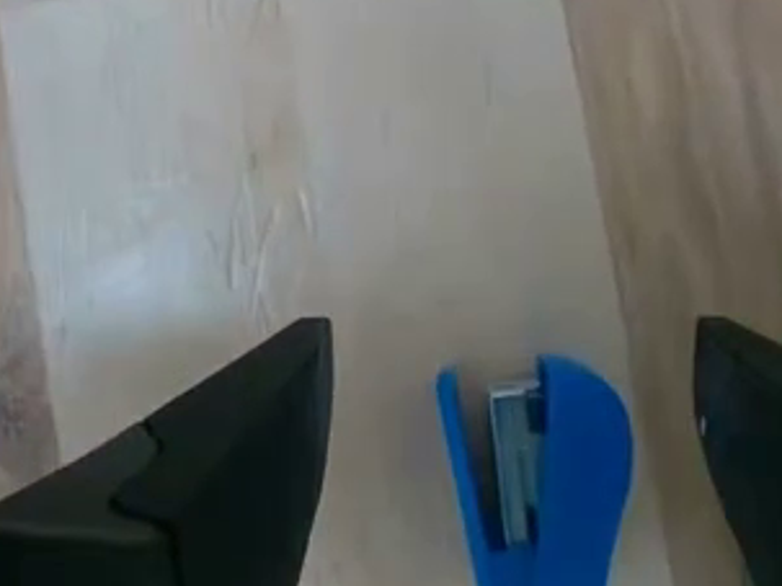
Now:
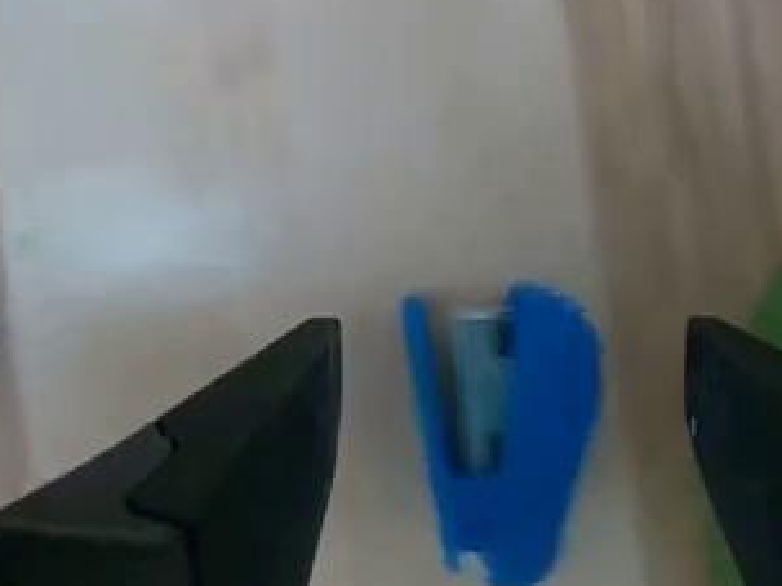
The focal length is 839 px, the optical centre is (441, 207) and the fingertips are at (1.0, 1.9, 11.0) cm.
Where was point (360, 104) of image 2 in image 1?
[387, 182]
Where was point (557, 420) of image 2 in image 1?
[592, 493]
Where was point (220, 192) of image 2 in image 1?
[254, 271]
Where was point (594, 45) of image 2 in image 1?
[608, 115]
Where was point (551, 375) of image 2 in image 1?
[582, 448]
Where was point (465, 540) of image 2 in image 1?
out of view
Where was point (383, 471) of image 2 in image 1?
[425, 551]
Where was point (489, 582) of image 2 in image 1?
out of view
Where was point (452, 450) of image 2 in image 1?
[491, 525]
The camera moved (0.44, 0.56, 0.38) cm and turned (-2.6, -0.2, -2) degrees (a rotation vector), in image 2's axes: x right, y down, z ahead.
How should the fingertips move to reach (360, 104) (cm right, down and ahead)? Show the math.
In image 1: (387, 182)
Lens distortion: small
Without the rotation = (387, 182) rotated by (2.6, 0.2, 2) degrees = (391, 142)
Shift in y = 142 − 104 = 38 px
Pixels from centre = 142 − 207 = -65 px
Depth = (focal length × move down − pixels from centre × move ahead) / shift = (839 × 0.56 − (-65) × 0.38) / 38 = (469.84 − (-24.7)) / 38 = 494.54 / 38 = 13.0 cm
Right of the camera = (x − centre x) × depth / focal length = (360 − 441) × 13.0 / 839 = -1.3 cm
Down from the camera = (y − centre y) × depth / focal length = (104 − 207) × 13.0 / 839 = -1.6 cm
Offset = (right, down, depth) − fingertips = (-1.3, -1.6, 13.0) − (1.0, 1.9, 11.0) = (-2.3, -3.5, 2.0) cm
Would the fingertips close on that exact spot? no
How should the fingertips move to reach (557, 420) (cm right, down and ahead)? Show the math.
In image 1: (592, 493)
Lens distortion: small
Without the rotation = (592, 493) rotated by (2.6, 0.2, 2) degrees = (584, 456)
Shift in y = 456 − 420 = 36 px
Pixels from centre = 456 − 207 = 249 px
Depth = (focal length × move down − pixels from centre × move ahead) / shift = (839 × 0.56 − 249 × 0.38) / 36 = (469.84 − 94.62) / 36 = 375.22 / 36 = 10.4 cm
Right of the camera = (x − centre x) × depth / focal length = (557 − 441) × 10.4 / 839 = 1.4 cm
Down from the camera = (y − centre y) × depth / focal length = (420 − 207) × 10.4 / 839 = 2.6 cm
Offset = (right, down, depth) − fingertips = (1.4, 2.6, 10.4) − (1.0, 1.9, 11.0) = (0.4, 0.7, -0.6) cm
Would the fingertips close on that exact spot? yes
